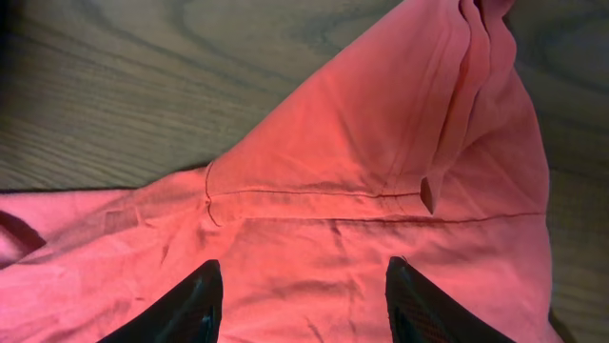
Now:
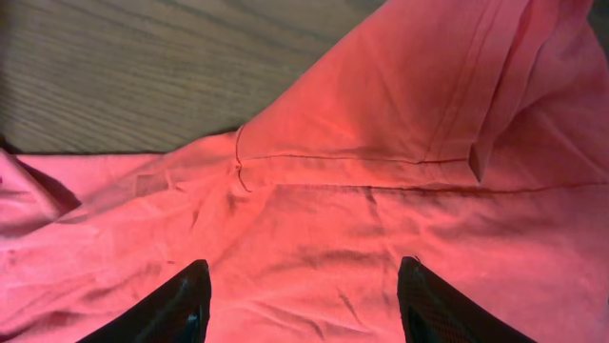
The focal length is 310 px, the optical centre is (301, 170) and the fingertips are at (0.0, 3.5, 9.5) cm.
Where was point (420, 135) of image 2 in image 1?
[377, 171]
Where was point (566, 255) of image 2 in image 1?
[509, 280]
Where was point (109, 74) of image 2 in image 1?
[80, 110]
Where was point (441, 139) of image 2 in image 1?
[396, 175]
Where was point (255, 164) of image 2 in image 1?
[224, 199]
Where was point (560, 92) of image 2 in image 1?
[497, 132]
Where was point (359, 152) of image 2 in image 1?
[322, 187]
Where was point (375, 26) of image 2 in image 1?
[335, 69]
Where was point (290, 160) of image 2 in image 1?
[258, 195]
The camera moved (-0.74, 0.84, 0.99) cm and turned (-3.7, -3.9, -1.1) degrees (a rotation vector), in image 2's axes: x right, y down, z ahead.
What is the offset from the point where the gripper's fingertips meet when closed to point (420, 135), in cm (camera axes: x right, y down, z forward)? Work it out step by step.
Same point in image 1: (377, 171)
Lens distortion: small
Corrected for the turn = (377, 171) rotated by (3.7, 3.9, 1.1) degrees = (400, 152)
Disparity in x = 400 - 420 = -20 px
Pixels from centre = 400 - 301 = 99 px
Depth = (focal length * move right - pixels from centre * move ahead) / disparity = (310 * (-0.74) - 99 * 0.99) / (-20) = (-229.4 - 98.01) / (-20) = -327.41 / (-20) = 16.4 cm
Right of the camera = (x - centre x) * depth / focal length = (420 - 301) * 16.4 / 310 = 6.3 cm
Down from the camera = (y - centre y) * depth / focal length = (135 - 170) * 16.4 / 310 = -1.9 cm
From the fingertips = (right, down, depth) - fingertips = (6.3, -1.9, 16.4) - (0.0, 3.5, 9.5) = (6.3, -5.4, 6.9) cm
Between the fingers? no
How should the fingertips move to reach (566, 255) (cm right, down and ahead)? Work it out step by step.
Same point in image 1: (509, 280)
Lens distortion: small
Corrected for the turn = (509, 280) rotated by (3.7, 3.9, 1.1) degrees = (534, 267)
Disparity in x = 534 - 566 = -32 px
Pixels from centre = 534 - 301 = 233 px
Depth = (focal length * move right - pixels from centre * move ahead) / disparity = (310 * (-0.74) - 233 * 0.99) / (-32) = (-229.4 - 230.67) / (-32) = -460.07 / (-32) = 14.4 cm
Right of the camera ≈ 12.5 cm
Down from the camera ≈ 4.0 cm
From the fingertips = (right, down, depth) - fingertips = (12.5, 4.0, 14.4) - (0.0, 3.5, 9.5) = (12.5, 0.5, 4.9) cm
Between the fingers? no
